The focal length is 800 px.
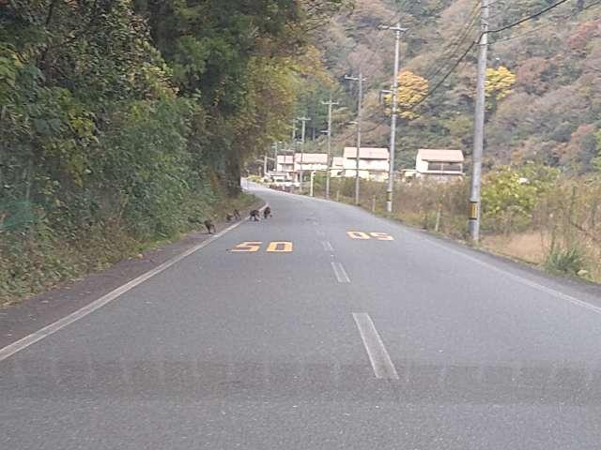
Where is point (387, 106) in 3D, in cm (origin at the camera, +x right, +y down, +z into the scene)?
(682, -932, 6312)

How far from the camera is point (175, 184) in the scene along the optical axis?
72.6 ft

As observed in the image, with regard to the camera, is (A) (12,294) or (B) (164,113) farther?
(B) (164,113)

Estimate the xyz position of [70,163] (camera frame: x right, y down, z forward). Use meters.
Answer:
(-4.11, -1.10, 14.40)

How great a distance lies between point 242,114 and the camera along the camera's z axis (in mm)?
34938

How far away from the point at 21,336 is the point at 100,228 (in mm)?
8960

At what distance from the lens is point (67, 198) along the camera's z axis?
1667 cm

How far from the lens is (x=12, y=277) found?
1242 cm

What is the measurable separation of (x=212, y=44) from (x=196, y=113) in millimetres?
5652

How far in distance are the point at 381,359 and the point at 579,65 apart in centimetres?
3711

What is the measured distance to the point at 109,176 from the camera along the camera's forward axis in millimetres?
19000

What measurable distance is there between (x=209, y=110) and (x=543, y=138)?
2378 cm

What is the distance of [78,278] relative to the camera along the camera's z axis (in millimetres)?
14320

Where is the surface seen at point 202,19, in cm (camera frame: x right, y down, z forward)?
(-273, -573, 2236)

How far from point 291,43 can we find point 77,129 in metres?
15.3

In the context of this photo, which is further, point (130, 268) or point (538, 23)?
point (538, 23)

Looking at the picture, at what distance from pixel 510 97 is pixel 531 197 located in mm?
11729

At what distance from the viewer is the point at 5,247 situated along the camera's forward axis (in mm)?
12828

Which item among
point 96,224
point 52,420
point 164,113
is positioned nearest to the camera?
point 52,420

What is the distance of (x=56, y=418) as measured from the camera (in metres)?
5.99

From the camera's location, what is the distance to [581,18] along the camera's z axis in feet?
119

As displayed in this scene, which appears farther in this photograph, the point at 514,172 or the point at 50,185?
the point at 514,172

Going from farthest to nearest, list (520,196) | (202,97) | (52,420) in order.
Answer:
(520,196), (202,97), (52,420)
